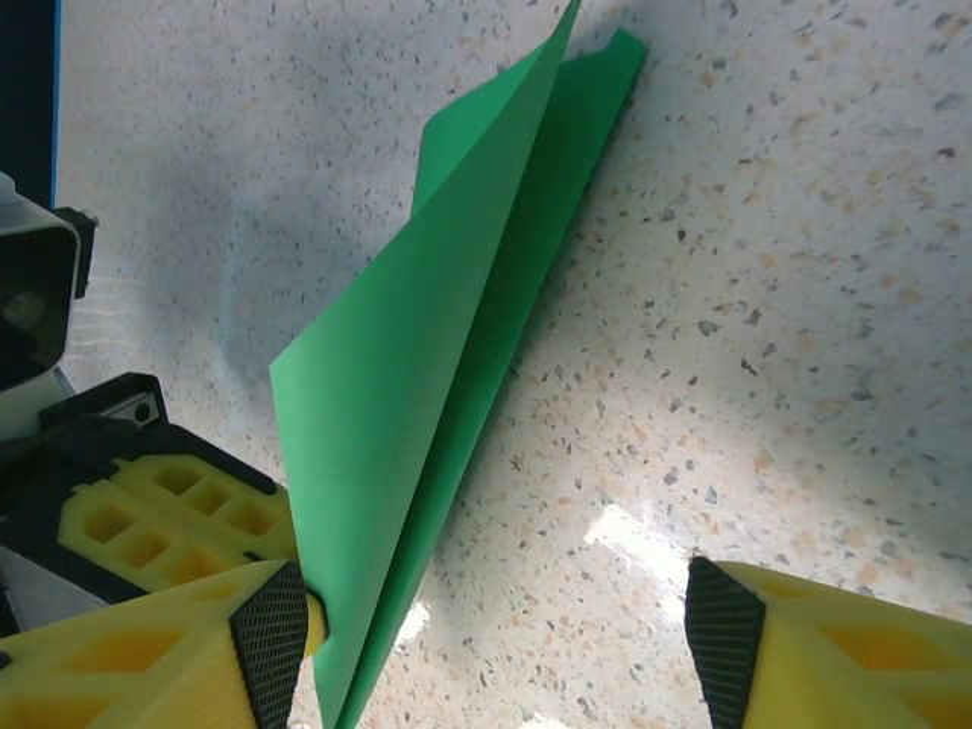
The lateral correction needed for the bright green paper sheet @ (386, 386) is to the left.
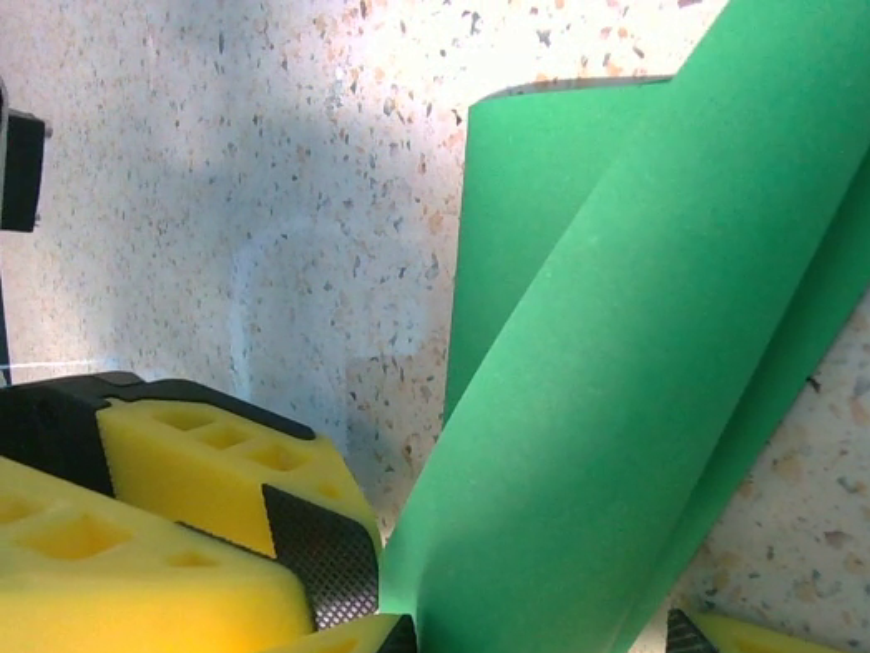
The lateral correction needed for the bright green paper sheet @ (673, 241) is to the right.
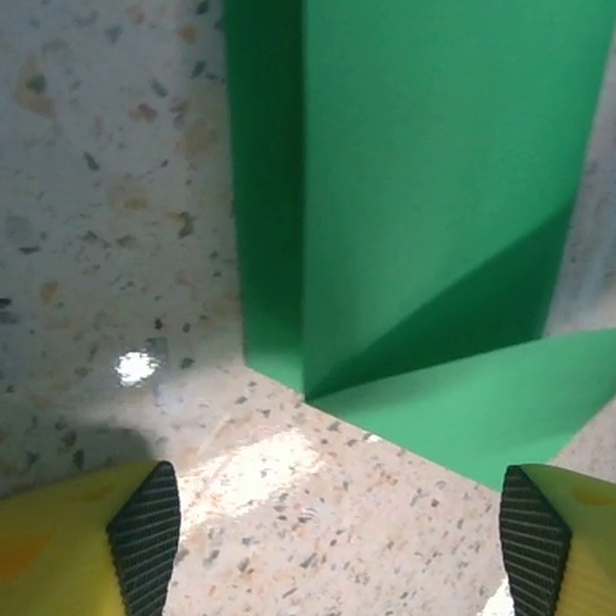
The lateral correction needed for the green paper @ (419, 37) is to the right.
